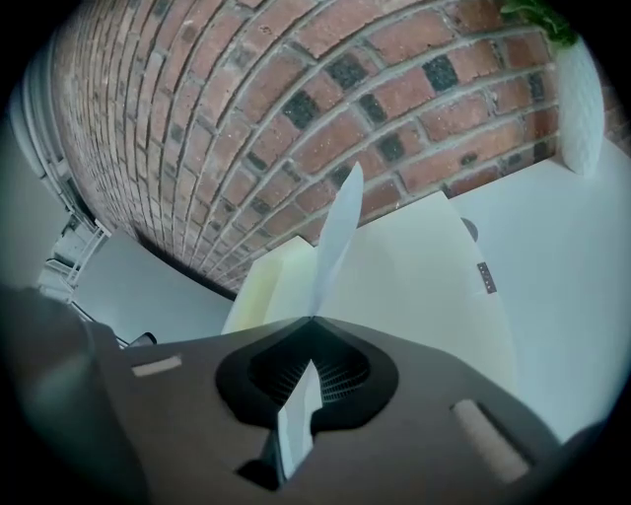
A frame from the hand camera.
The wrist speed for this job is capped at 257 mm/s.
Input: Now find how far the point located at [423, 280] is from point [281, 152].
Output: Roughly 0.276 m
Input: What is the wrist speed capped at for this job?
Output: The wrist speed is capped at 257 mm/s.
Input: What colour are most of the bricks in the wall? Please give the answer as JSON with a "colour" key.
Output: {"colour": "reddish-brown"}
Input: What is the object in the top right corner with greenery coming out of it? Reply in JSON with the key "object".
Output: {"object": "vase"}
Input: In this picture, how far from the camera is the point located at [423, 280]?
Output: Roughly 0.162 m
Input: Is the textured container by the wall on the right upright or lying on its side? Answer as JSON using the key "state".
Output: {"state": "upright"}
